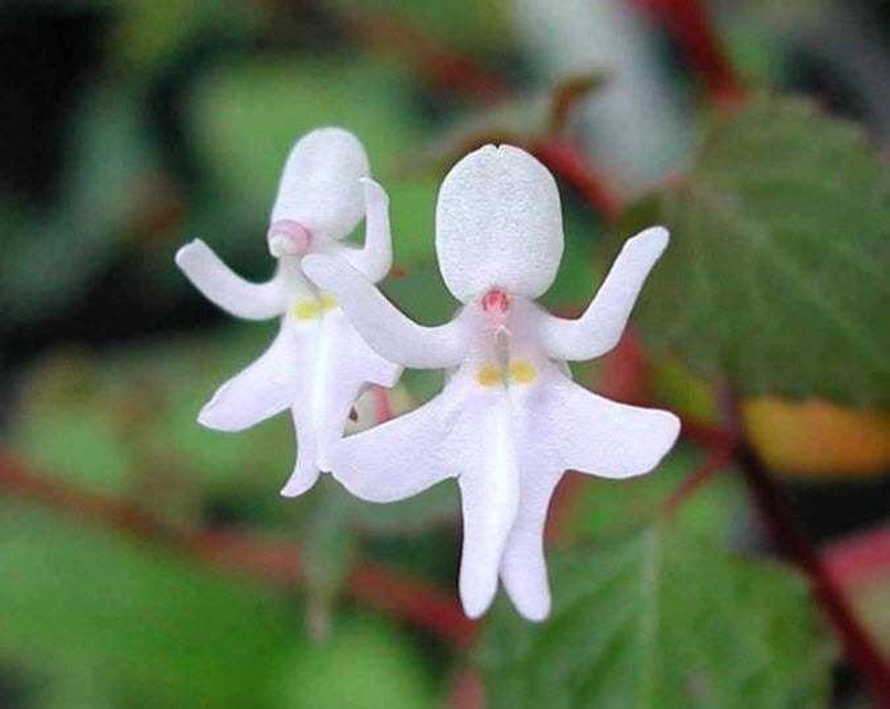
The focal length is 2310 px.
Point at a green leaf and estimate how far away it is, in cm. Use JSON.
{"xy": [659, 634], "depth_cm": 11.7}
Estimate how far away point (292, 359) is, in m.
0.10
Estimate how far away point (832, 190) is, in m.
0.12
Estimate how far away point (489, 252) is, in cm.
9.2
